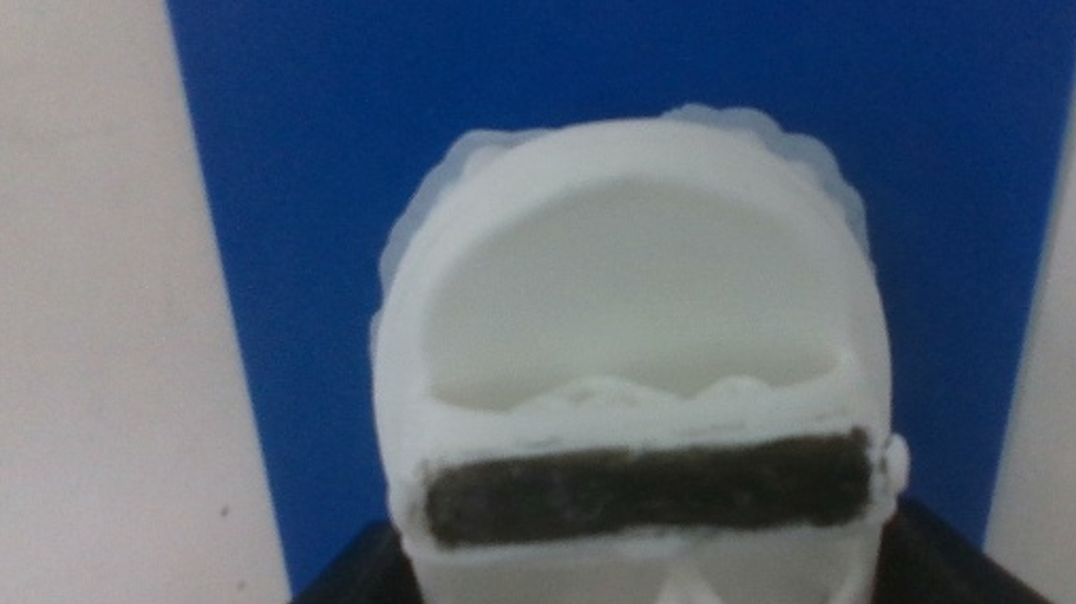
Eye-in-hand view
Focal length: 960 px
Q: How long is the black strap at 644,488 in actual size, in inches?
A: 1.7 in
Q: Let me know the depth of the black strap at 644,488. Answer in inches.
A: 3.6 in
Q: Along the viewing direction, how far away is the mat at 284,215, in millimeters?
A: 115 mm
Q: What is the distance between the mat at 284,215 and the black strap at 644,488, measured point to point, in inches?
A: 2.2 in
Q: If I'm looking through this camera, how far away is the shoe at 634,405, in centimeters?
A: 9.4 cm
